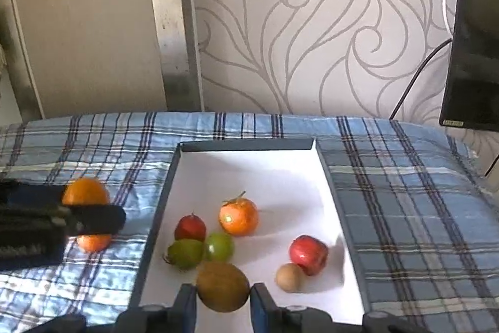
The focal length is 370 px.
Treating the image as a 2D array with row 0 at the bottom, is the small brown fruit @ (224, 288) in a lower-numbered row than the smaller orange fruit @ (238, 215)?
Yes.
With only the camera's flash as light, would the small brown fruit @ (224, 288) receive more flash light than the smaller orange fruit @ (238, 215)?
Yes.
